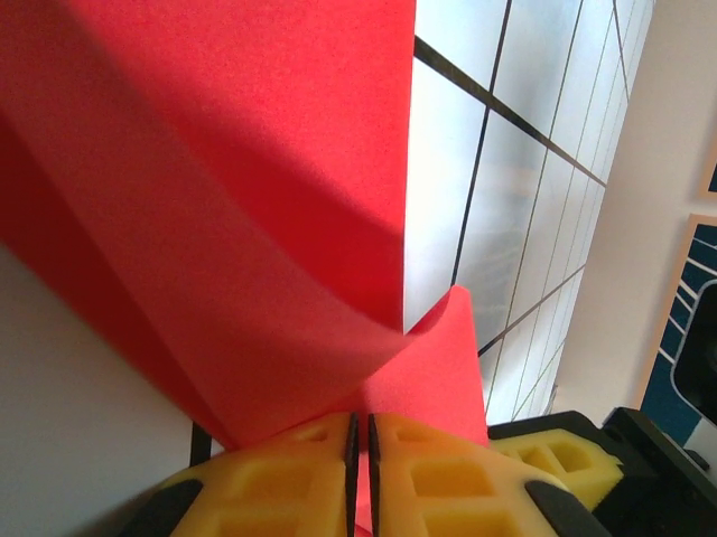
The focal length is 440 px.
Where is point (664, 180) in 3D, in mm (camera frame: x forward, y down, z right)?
(584, -121, 410)

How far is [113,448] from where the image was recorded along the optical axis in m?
0.056

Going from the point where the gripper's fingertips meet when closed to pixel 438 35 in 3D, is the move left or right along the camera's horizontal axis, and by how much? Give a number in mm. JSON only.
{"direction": "right", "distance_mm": 17}

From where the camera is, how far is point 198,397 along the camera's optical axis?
64 mm

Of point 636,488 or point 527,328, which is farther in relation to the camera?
point 527,328

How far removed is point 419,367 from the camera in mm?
118

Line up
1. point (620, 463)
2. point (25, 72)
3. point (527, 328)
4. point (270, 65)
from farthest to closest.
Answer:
point (527, 328) → point (620, 463) → point (270, 65) → point (25, 72)

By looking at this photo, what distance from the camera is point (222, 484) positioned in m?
0.064

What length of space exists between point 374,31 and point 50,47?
0.054 meters

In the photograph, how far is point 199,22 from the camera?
0.171ft

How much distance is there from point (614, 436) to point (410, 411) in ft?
0.283

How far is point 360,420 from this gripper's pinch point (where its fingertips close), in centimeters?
0.3

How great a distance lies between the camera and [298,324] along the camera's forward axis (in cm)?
7.7

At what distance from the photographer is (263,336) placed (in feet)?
0.233

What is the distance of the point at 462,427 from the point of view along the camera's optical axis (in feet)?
0.440

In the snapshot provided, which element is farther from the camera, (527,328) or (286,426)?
(527,328)

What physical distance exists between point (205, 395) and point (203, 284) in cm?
1.7

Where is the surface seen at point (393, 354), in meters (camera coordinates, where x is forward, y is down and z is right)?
(0.108, 0.020, 0.009)

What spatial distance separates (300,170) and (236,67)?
0.019 metres

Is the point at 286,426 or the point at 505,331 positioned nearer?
the point at 286,426

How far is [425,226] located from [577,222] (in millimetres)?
330

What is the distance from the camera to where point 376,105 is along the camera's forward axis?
0.274ft

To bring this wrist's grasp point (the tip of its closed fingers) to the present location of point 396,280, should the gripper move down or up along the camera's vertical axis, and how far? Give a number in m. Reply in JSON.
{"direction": "up", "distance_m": 0.032}

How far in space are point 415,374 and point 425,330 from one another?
0.017 meters

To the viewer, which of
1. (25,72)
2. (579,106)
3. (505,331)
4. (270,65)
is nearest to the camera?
(25,72)

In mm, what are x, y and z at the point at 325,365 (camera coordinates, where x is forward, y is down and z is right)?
(85, 18, -6)

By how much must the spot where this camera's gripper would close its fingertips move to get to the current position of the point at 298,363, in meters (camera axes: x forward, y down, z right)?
(-0.015, -0.018, -0.012)
